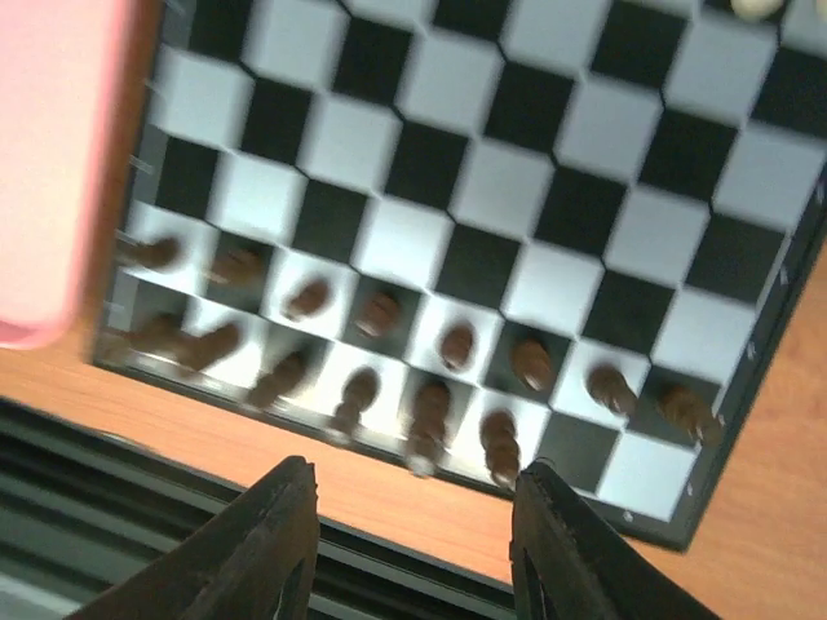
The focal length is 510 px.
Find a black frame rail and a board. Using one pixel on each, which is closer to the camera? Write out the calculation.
Black frame rail: pixel (194, 491), depth ≈ 25.5 cm
Board: pixel (517, 168), depth ≈ 19.8 cm
Comparison: 19.8 < 25.5
Closer to the camera: board
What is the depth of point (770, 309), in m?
0.198
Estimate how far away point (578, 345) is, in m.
0.207
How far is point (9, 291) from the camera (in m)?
0.240
